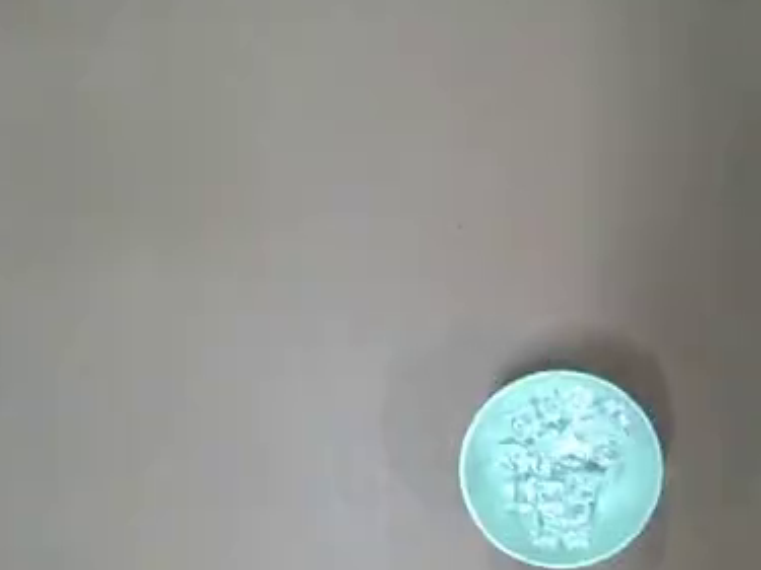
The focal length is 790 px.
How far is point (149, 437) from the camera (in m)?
0.600
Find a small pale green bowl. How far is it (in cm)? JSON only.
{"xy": [630, 500], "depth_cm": 55.7}
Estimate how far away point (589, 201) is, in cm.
56.7
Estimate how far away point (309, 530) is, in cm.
60.0
